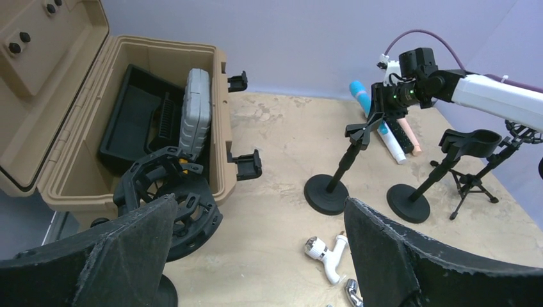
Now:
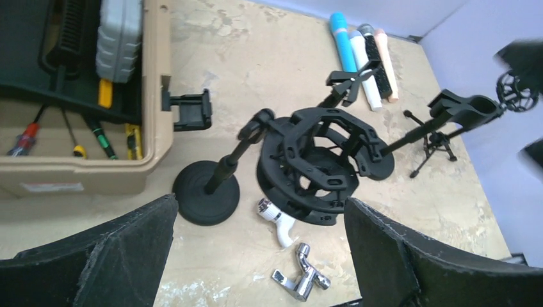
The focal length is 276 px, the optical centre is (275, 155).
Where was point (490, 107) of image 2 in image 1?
[494, 137]
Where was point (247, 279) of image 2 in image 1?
out of view
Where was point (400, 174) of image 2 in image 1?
[439, 217]
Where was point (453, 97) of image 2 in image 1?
[457, 134]
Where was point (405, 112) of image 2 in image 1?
[431, 163]
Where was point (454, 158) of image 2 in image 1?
[496, 200]
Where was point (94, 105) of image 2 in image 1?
[178, 172]
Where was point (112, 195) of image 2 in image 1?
hidden
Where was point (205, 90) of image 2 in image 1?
[256, 150]
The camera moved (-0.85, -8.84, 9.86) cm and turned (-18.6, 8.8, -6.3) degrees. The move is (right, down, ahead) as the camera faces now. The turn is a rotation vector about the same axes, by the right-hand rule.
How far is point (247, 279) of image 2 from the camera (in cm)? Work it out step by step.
Match in image 1: out of view, so can't triangulate
Depth by eye ≈ 43.5 cm
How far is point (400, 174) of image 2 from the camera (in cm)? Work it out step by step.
Match in image 1: (439, 217)
Lens distortion: small
Without the rotation = (439, 217) rotated by (18.6, -8.8, 6.3) degrees = (380, 139)
Disparity in y = 139 - 174 = -35 px
Pixels from centre = 139 - 155 = -16 px
Depth = (focal length × move down - pixels from centre × move ahead) / disparity = (276 × (-8.84) - (-16) × 9.86) / (-35) = (-2439.84 - (-157.76)) / (-35) = -2282.08 / (-35) = 65.2 cm
